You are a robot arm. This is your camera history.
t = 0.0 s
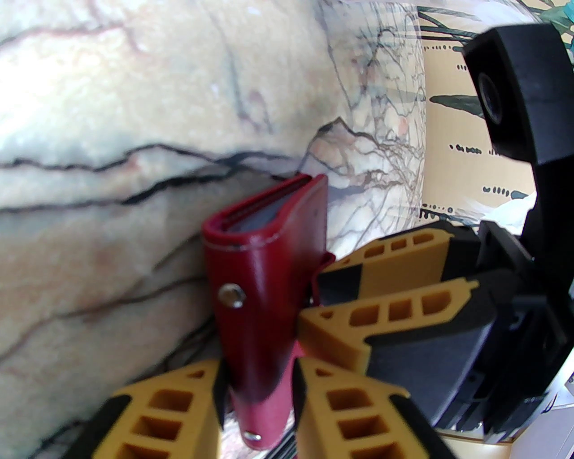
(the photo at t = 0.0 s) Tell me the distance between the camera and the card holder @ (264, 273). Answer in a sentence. Seen from the camera, the card holder @ (264, 273) lies at a depth of 71 mm.
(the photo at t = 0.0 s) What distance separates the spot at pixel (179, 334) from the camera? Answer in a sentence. In camera coordinates, the spot at pixel (179, 334) has a depth of 82 mm.
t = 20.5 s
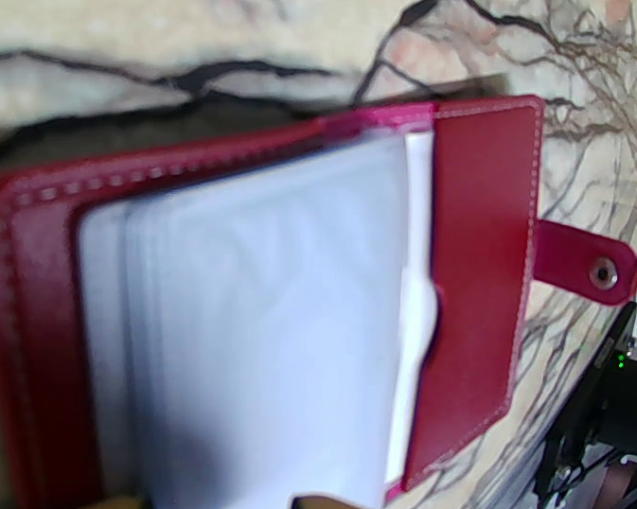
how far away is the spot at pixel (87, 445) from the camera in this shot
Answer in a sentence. Seen from the camera, the spot at pixel (87, 445) lies at a depth of 79 mm.
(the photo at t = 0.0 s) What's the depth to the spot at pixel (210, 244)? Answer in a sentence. The spot at pixel (210, 244) lies at roughly 68 mm from the camera.
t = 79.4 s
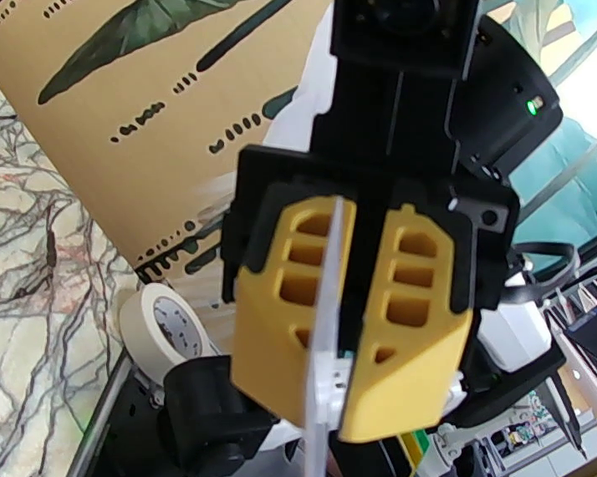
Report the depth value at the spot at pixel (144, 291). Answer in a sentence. In this image, the depth of the spot at pixel (144, 291) is roughly 586 mm.
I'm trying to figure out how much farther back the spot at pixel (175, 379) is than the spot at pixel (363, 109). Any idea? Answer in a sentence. The extra depth of the spot at pixel (175, 379) over the spot at pixel (363, 109) is 213 mm.
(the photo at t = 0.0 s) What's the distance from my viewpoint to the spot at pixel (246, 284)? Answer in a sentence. The range from the camera to the spot at pixel (246, 284) is 70 mm.
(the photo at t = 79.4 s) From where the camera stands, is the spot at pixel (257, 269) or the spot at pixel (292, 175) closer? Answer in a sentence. Between the spot at pixel (257, 269) and the spot at pixel (292, 175), the one more in the foreground is the spot at pixel (257, 269).
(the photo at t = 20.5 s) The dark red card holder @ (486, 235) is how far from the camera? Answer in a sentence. The estimated depth of the dark red card holder @ (486, 235) from the camera is 160 mm.
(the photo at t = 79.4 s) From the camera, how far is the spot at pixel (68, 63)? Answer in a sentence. Looking through the camera, the spot at pixel (68, 63) is about 628 mm away.
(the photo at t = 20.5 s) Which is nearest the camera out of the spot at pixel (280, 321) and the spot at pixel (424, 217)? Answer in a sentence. Of the spot at pixel (424, 217) and the spot at pixel (280, 321), the one nearer the lens is the spot at pixel (280, 321).
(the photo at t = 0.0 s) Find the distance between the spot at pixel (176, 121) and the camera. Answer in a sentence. The distance between the camera and the spot at pixel (176, 121) comes out to 69 mm.
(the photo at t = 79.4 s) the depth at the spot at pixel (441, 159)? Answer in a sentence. Seen from the camera, the spot at pixel (441, 159) lies at a depth of 186 mm.
